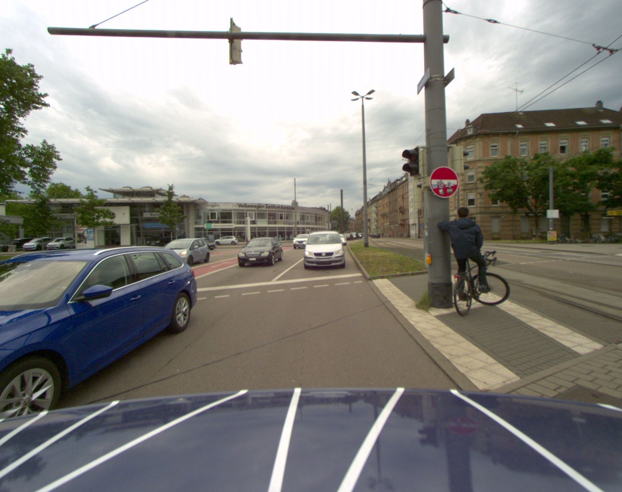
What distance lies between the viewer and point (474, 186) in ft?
148

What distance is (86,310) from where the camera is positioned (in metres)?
2.91

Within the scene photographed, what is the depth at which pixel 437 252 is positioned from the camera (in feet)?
71.8

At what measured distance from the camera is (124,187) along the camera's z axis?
179 ft

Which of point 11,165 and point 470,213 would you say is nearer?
point 11,165

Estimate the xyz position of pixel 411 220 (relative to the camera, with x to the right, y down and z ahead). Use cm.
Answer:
(2374, -625, 7385)

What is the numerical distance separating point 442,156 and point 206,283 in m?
54.1

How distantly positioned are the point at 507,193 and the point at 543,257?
2098 cm

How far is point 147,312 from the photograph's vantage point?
3.99m

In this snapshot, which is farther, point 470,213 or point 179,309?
point 470,213

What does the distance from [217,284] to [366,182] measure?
20.5 m

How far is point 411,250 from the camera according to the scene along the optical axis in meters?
24.4

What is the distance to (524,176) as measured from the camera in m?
36.6

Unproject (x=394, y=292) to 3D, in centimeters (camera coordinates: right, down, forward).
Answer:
(215, 120, 806)

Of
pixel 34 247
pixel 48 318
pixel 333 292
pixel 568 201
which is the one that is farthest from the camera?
pixel 34 247

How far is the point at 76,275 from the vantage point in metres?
3.28

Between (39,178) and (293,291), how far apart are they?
27736 mm

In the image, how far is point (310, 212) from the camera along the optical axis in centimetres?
6853

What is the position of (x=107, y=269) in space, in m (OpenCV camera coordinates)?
(-2.48, 0.28, 3.59)

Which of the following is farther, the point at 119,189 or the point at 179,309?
the point at 119,189

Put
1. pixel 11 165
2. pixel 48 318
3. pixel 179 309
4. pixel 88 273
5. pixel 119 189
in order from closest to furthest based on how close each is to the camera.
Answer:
pixel 48 318 < pixel 88 273 < pixel 179 309 < pixel 11 165 < pixel 119 189

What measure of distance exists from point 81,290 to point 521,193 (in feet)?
145

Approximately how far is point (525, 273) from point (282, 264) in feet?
35.3
